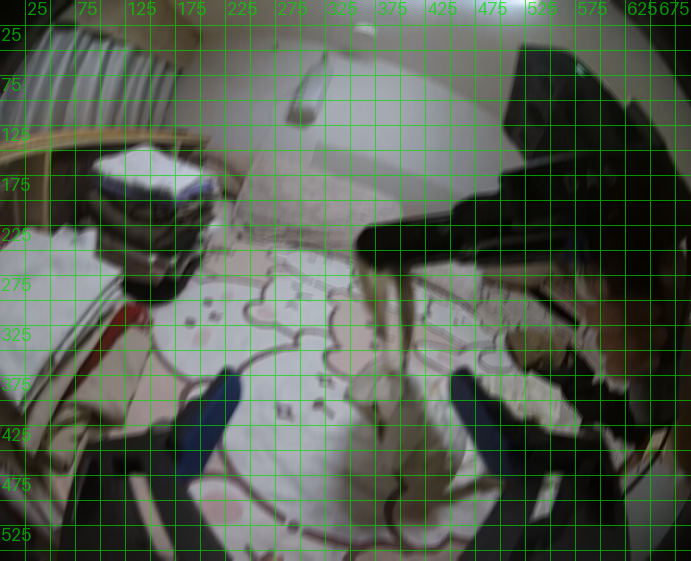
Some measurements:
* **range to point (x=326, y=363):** 45.7 centimeters
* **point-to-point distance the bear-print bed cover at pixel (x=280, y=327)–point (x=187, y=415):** 44.2 centimeters
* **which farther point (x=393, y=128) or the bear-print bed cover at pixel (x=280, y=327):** Point (x=393, y=128)
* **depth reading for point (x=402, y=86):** 104.5 centimeters
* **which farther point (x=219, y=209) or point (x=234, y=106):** Point (x=234, y=106)
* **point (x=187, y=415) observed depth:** 7.5 centimeters
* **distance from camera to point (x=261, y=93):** 100.1 centimeters
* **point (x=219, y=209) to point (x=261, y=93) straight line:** 74.1 centimeters
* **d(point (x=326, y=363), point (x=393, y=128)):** 124.7 centimeters
